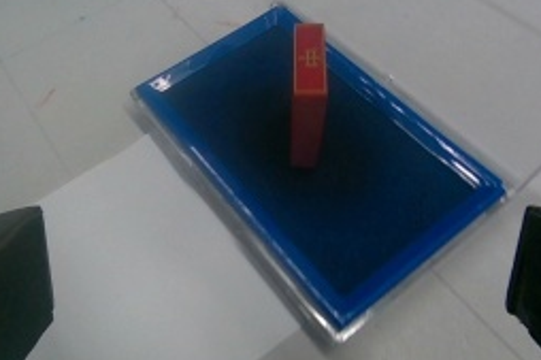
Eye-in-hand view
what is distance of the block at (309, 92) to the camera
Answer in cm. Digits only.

14.2

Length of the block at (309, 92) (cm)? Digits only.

5.1

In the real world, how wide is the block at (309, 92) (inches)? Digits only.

0.4

